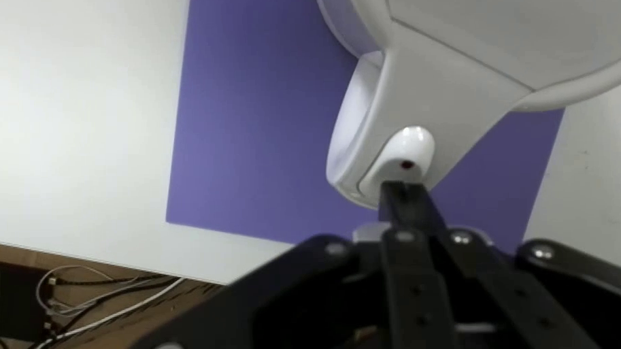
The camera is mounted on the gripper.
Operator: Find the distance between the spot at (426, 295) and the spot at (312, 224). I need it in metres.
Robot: 0.265
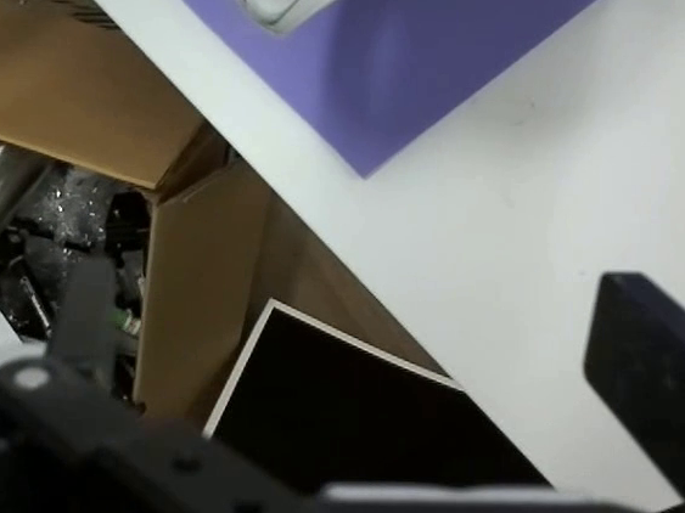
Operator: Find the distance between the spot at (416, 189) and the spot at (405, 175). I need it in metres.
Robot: 0.011
